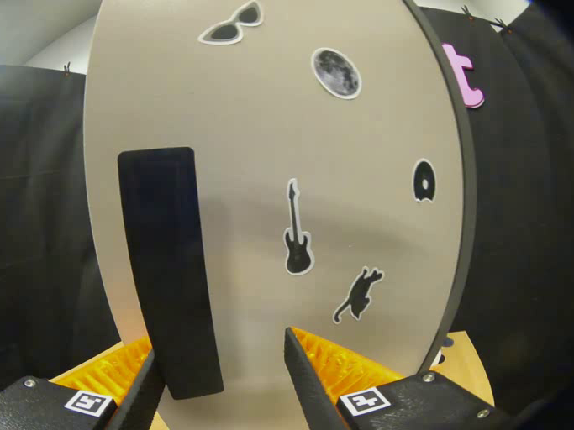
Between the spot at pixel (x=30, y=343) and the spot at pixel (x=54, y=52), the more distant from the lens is the spot at pixel (x=54, y=52).
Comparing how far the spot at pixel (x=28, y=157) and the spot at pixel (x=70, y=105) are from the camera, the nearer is the spot at pixel (x=28, y=157).
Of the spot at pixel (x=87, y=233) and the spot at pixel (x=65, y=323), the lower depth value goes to the spot at pixel (x=65, y=323).
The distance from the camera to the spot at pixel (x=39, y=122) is 663 mm.
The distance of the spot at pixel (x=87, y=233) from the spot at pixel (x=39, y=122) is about 577 mm.
